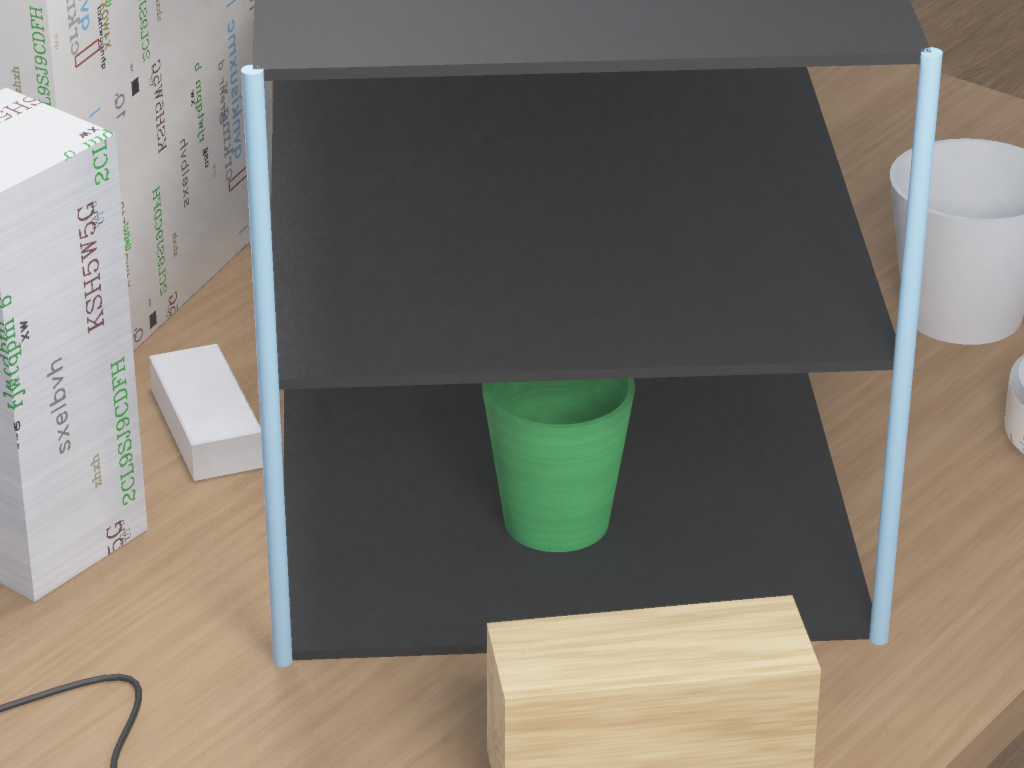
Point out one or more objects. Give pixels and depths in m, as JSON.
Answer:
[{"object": "cup", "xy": [558, 461], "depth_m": 1.306}]

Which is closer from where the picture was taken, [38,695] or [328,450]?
[38,695]

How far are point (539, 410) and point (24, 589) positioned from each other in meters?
0.25

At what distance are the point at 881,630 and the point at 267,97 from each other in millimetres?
493

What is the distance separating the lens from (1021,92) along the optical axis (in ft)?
10.91

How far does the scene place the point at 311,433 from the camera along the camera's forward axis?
1426mm

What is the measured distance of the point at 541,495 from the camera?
132.1 cm

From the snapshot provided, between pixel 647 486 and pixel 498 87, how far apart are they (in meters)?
0.21

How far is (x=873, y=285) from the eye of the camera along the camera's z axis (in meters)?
1.27

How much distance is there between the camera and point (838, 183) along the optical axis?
1345 millimetres

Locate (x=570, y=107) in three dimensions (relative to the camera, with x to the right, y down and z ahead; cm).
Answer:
(2.9, -13.6, 140.9)

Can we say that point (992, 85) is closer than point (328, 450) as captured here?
No

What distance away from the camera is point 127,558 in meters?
1.35

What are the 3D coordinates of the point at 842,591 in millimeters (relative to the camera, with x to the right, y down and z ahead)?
(152, 95, 1318)

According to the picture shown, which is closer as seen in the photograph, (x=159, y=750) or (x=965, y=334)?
(x=159, y=750)

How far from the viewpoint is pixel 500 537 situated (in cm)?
135.3

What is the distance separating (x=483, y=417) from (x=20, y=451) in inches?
10.35

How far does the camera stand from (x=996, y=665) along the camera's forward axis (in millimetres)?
1281
